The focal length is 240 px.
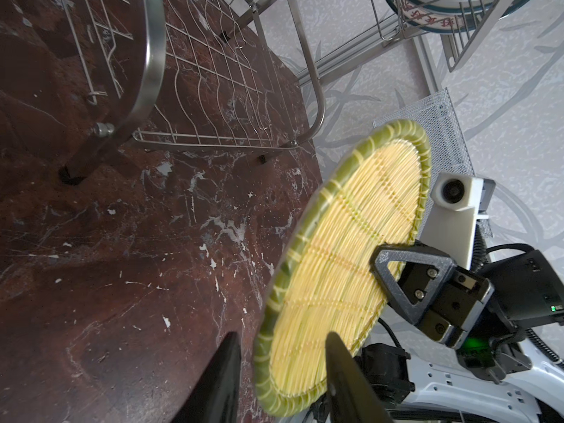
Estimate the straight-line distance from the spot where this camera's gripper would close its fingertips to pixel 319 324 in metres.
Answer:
0.065

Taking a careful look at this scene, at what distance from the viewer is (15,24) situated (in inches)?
7.72

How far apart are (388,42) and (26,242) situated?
442 mm

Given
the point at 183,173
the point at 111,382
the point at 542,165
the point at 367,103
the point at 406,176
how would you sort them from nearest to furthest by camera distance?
the point at 406,176, the point at 111,382, the point at 183,173, the point at 542,165, the point at 367,103

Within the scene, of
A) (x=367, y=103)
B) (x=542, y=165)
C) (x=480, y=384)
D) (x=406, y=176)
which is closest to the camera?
(x=406, y=176)

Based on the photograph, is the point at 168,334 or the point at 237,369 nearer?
the point at 237,369

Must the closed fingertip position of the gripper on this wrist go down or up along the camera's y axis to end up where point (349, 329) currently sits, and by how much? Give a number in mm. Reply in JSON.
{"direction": "down", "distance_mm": 36}

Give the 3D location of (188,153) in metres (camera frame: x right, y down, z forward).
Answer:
(-0.125, -0.073, 0.318)

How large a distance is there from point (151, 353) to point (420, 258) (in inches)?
10.03

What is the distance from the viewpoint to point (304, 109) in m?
0.785

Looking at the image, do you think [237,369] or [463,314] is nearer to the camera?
[237,369]

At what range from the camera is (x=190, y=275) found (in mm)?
278

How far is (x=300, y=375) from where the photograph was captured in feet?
0.462

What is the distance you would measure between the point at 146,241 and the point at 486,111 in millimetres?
812

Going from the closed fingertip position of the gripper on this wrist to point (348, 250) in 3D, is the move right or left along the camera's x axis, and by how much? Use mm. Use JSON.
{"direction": "right", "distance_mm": 42}

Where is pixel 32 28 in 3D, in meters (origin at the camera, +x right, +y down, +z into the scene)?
(-0.212, -0.145, 0.205)

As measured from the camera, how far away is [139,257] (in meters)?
0.235

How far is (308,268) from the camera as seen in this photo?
0.391 ft

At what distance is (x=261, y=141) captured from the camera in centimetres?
49.2

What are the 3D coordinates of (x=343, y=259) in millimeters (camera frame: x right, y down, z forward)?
(40, 29, 152)

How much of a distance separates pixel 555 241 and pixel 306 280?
30.59 inches

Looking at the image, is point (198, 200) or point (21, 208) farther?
point (198, 200)

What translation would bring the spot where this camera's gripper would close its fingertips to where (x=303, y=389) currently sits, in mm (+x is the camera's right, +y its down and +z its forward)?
(12, 52, 53)

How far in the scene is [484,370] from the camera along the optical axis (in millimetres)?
264

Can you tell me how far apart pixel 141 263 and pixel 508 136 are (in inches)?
32.56

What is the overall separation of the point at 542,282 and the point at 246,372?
0.335 m

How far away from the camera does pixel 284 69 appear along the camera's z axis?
27.76 inches
